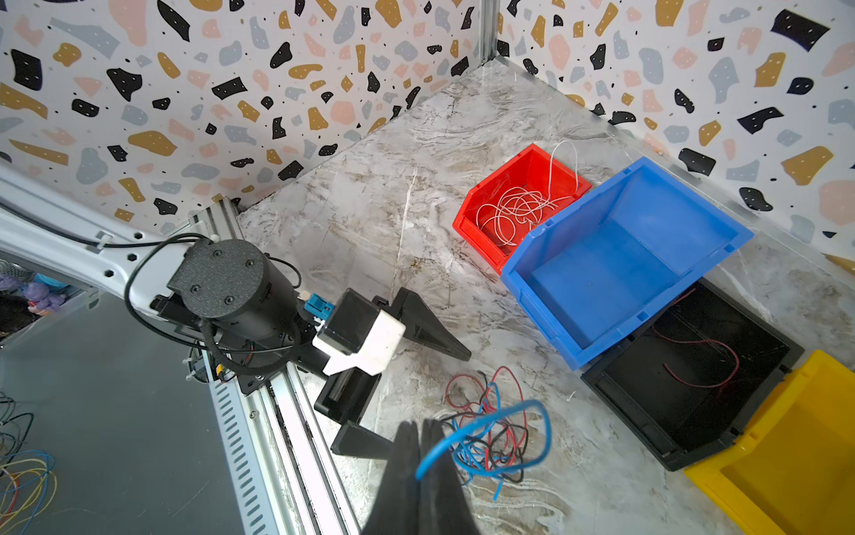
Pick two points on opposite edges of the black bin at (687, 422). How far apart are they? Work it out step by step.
Actual span ≈ 18.4 cm
Edge pixels: (632, 431), (756, 315)
Apparent span = √((756 − 632)² + (431 − 315)²) = 170 px
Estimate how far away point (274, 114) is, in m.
0.613
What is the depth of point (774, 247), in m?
0.448
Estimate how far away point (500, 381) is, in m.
0.419
